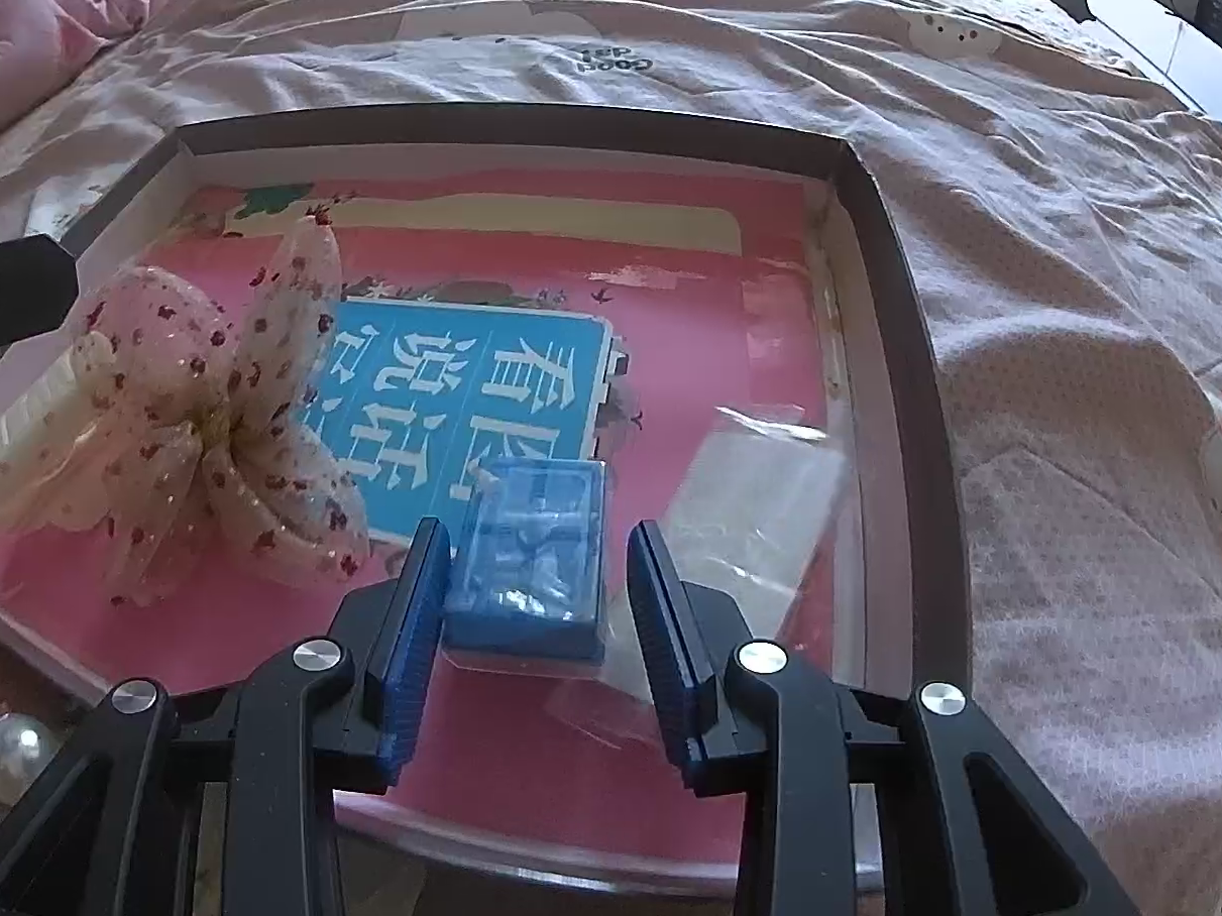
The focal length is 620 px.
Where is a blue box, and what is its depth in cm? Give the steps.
Pixel: (529, 568)
Opposite edges: (454, 564), (602, 565)
Size in pixels = √((602 - 454)² + (565 - 564)²) = 148 px
True size ≈ 2.8 cm
Depth = focal length × true size / size in pixels = 620 × 2.8 / 148 = 11.7 cm
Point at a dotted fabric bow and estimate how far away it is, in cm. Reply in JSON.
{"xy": [170, 431], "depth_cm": 13.8}
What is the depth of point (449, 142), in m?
0.23
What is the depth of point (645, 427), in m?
0.17
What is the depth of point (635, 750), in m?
0.11
